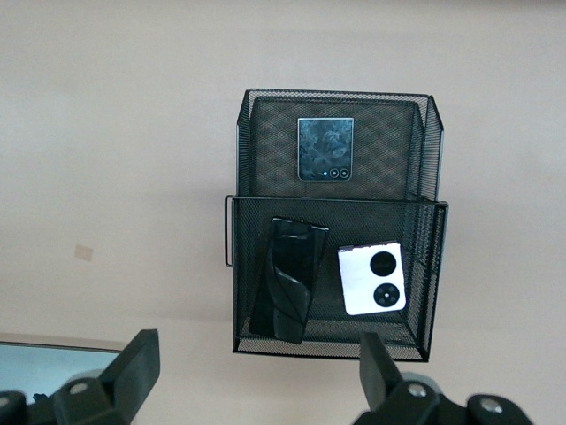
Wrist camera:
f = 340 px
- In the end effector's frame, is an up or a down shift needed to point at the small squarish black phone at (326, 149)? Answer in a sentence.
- It's up.
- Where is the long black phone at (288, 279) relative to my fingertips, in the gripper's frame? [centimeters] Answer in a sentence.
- Move the gripper 1.8cm to the right, 5.1cm down and 25.7cm forward.
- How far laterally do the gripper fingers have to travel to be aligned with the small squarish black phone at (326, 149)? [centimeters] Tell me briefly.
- Close to 7.3cm to the right.
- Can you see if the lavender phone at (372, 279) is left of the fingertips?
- Nope
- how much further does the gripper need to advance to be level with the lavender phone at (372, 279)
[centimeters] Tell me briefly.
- 24.7cm or so.
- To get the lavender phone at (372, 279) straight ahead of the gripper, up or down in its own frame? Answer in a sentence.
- In the gripper's frame, the vertical direction toward the lavender phone at (372, 279) is down.
